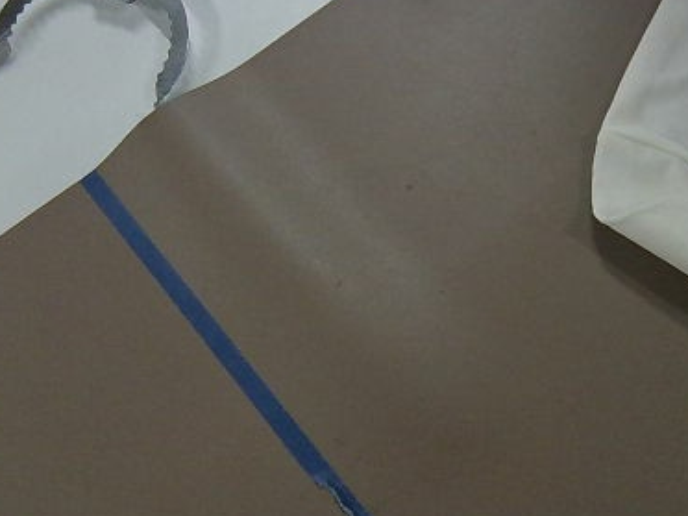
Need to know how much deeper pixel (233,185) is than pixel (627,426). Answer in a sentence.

The depth gap between pixel (627,426) and the farther pixel (233,185) is 2.6 inches.

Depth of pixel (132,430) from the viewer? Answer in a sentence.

Pixel (132,430) is at a depth of 16.0 inches.

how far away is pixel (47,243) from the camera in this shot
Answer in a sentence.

Along the camera's viewing axis, pixel (47,243) is 17.5 inches out.

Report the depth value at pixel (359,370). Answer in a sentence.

Looking through the camera, pixel (359,370) is about 15.9 inches away.

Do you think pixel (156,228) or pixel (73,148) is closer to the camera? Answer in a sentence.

Of pixel (156,228) and pixel (73,148), the lower depth value goes to pixel (156,228).

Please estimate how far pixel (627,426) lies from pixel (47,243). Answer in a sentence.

Between pixel (627,426) and pixel (47,243), the distance is 11.6 inches.

